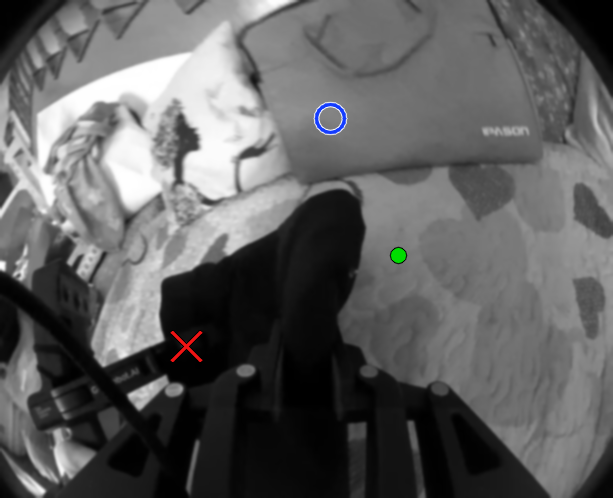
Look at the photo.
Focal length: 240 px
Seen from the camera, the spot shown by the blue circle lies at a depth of 26.8 centimeters.
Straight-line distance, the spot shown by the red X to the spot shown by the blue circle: 30.3 centimeters.
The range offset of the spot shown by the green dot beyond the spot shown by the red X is 7.3 centimeters.
